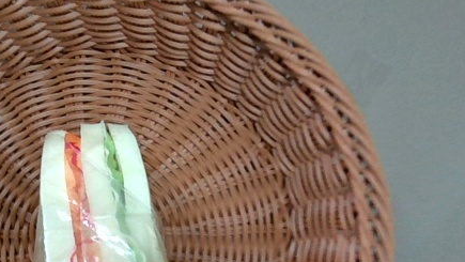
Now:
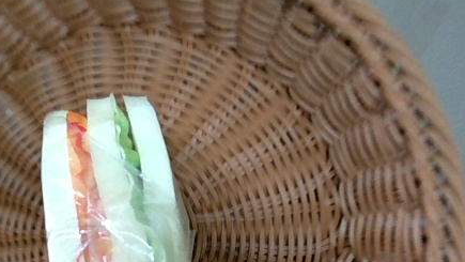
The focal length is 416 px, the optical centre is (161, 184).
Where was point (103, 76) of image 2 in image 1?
[91, 94]
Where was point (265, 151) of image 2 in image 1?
[231, 176]
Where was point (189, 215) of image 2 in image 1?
[160, 227]
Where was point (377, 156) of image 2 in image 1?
[325, 189]
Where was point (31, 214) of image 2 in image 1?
[10, 214]
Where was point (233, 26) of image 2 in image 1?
[212, 64]
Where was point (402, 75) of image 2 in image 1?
[349, 124]
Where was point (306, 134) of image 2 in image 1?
[266, 164]
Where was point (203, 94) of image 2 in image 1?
[181, 120]
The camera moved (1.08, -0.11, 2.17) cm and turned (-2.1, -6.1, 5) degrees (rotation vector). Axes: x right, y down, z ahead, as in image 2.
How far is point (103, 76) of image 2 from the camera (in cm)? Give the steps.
In image 1: (91, 94)
Lens distortion: small
Without the rotation = (91, 94) rotated by (2.1, 6.1, -5) degrees = (127, 84)
Shift in x = 127 − 103 = 24 px
Pixels from centre = 127 − 161 = -34 px
Depth = (focal length × move right − pixels from centre × move ahead) ÷ shift = (416 × 1.08 − (-34) × 2.17) ÷ 24 = (449.28 − (-73.78)) ÷ 24 = 523.06 ÷ 24 = 21.8 cm
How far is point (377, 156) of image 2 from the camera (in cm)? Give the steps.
In image 1: (325, 189)
Lens distortion: small
Without the rotation = (325, 189) rotated by (2.1, 6.1, -5) degrees = (378, 157)
Shift in x = 378 − 377 = 1 px, too small to triangulate
Estimated depth ≈ 18.1 cm
